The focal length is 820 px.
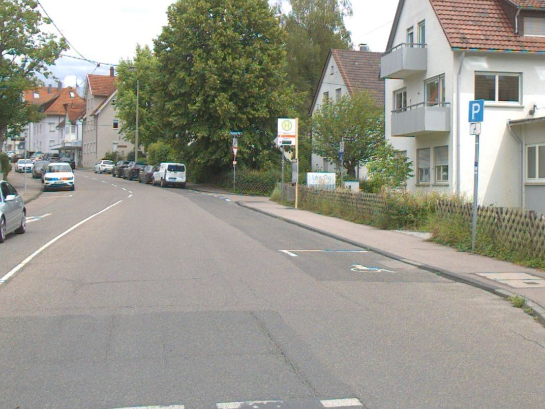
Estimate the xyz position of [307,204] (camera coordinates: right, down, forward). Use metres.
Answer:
(1.39, 0.01, 32.68)

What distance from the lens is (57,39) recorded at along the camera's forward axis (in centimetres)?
5133

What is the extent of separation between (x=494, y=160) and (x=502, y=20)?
6000 millimetres

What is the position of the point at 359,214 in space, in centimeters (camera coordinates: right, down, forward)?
(267, 31, 2511)

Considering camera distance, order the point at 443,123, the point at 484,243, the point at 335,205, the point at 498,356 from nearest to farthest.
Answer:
the point at 498,356 < the point at 484,243 < the point at 335,205 < the point at 443,123

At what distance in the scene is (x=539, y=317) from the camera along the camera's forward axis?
9170mm

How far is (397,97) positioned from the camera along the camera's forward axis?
40957 millimetres

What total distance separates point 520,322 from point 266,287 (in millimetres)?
3527

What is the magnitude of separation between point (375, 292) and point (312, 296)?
1.10 metres

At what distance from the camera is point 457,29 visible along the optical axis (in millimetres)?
33817

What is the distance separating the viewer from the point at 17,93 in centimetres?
4933

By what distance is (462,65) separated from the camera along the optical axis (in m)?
33.1

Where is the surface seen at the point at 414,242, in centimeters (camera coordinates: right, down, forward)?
(311, 80, 1793)

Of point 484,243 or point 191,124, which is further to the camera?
point 191,124

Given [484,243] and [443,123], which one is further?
[443,123]

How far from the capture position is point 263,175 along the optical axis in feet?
192

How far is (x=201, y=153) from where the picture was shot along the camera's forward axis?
202 feet

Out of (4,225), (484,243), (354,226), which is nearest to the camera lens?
(484,243)

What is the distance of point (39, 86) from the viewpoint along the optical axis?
54.7 meters

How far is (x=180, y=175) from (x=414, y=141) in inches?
1058

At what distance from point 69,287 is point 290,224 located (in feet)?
47.6

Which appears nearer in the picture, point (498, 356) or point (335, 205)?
point (498, 356)

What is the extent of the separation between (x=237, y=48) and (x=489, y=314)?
5363 cm
